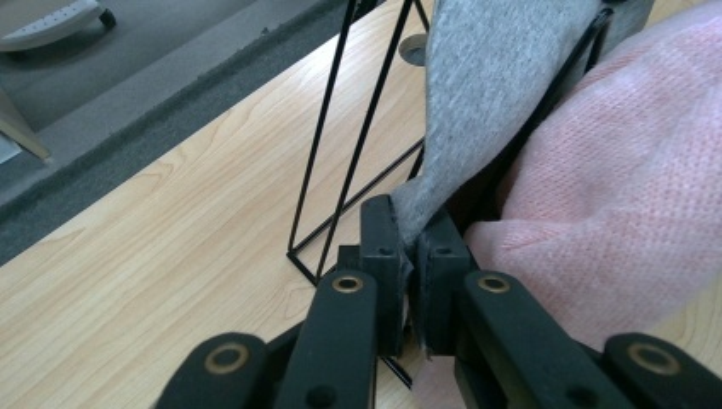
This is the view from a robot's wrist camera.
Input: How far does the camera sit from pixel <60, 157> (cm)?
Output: 110.5 cm
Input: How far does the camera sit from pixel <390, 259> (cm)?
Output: 7.9 cm
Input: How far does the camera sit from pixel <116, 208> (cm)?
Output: 29.7 cm
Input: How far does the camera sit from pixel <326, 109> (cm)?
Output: 18.7 cm
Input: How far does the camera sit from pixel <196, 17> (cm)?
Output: 140.8 cm
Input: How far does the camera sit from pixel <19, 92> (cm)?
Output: 125.9 cm
